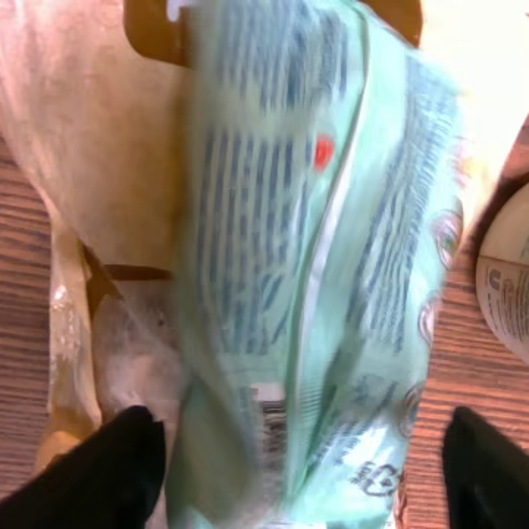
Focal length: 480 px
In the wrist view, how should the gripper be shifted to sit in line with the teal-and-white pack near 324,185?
0.8 cm to the right, 4.5 cm up
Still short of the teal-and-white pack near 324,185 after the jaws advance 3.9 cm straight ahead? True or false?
False
